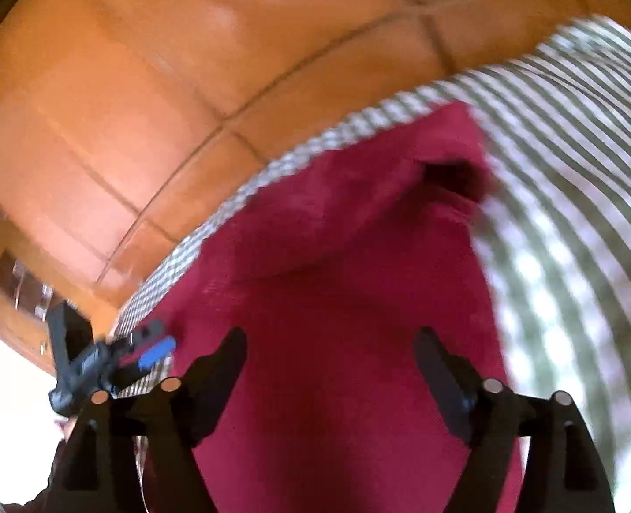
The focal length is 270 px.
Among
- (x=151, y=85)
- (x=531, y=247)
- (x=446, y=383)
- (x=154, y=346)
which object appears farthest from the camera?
(x=151, y=85)

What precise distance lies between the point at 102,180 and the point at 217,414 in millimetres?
730

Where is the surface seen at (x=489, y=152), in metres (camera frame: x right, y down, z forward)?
(0.142, -0.088, 0.179)

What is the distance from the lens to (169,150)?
0.480m

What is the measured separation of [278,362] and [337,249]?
10.2cm

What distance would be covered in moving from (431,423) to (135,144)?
0.659 m

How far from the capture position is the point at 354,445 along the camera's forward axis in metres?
0.119

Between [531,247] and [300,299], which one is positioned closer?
[531,247]

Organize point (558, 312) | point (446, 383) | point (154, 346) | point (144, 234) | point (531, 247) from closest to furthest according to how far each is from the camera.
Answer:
1. point (446, 383)
2. point (558, 312)
3. point (531, 247)
4. point (154, 346)
5. point (144, 234)

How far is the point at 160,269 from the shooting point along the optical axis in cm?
61.8

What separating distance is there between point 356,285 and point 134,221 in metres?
0.703

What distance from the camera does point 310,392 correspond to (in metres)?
0.155

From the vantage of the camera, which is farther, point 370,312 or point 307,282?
point 307,282

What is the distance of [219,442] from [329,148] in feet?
1.211

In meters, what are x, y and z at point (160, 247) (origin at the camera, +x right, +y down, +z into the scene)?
(-0.453, -0.028, 0.701)

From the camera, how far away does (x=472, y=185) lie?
17.7 centimetres

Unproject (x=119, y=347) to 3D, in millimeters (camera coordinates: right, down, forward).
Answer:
(-187, 84, 198)

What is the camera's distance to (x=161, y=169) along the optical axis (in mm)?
513

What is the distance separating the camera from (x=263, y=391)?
176 mm

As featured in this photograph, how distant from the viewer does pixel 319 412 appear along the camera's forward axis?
0.470 ft

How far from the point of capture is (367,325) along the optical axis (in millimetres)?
159

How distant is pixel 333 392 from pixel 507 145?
23.0 centimetres

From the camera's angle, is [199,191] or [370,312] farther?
[199,191]
